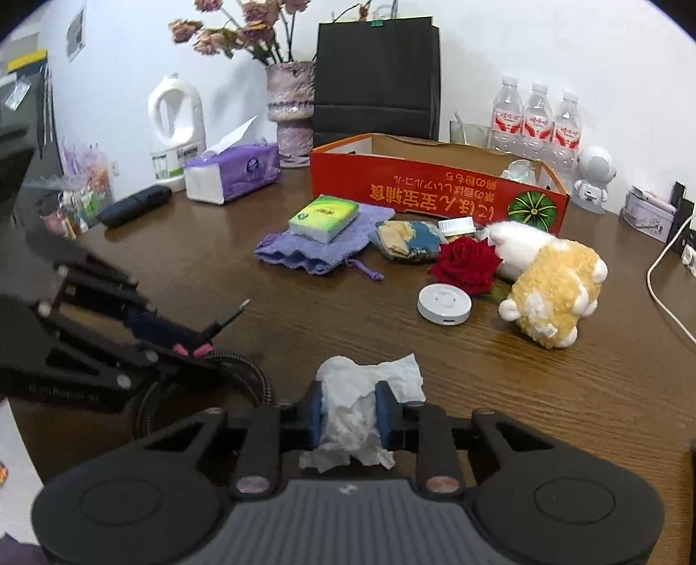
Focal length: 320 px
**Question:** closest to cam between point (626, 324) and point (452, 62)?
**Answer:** point (626, 324)

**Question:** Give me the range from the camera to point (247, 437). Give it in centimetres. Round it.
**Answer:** 7

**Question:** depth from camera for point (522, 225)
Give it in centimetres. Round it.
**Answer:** 25

